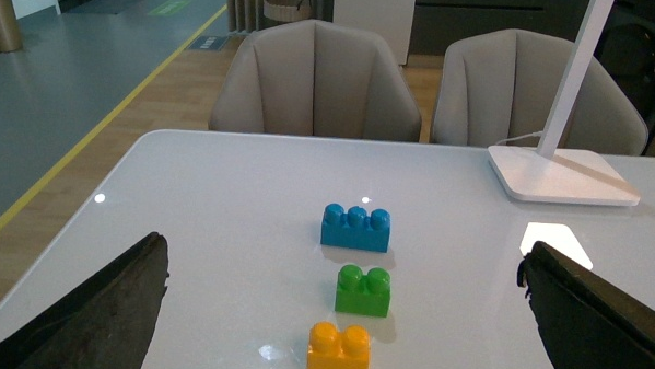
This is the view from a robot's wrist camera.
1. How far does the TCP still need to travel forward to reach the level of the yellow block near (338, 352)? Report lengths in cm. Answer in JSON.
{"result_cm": 20.0}
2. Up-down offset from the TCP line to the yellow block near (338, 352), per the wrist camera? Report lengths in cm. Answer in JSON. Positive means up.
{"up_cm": -31.0}
